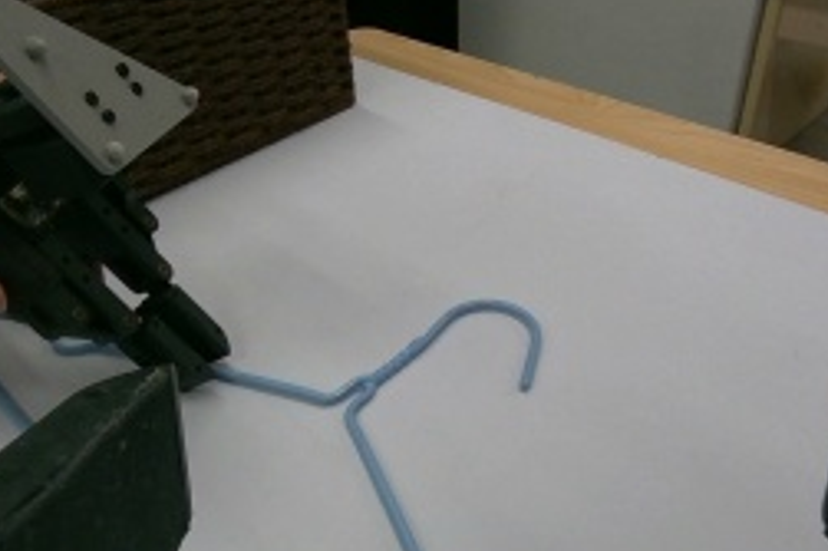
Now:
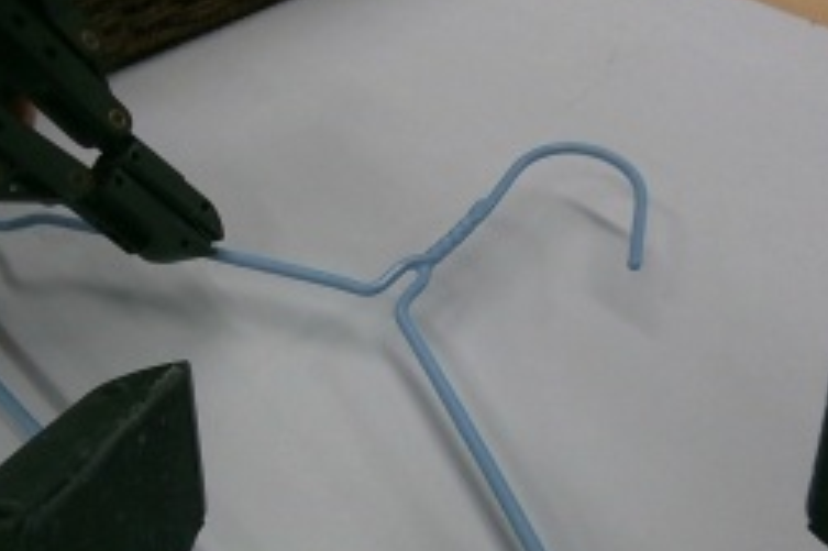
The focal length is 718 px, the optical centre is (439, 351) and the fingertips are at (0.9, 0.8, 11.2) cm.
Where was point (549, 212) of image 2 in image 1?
[466, 348]
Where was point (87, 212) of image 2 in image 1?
[130, 347]
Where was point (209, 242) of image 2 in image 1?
[204, 364]
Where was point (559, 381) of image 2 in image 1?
[471, 468]
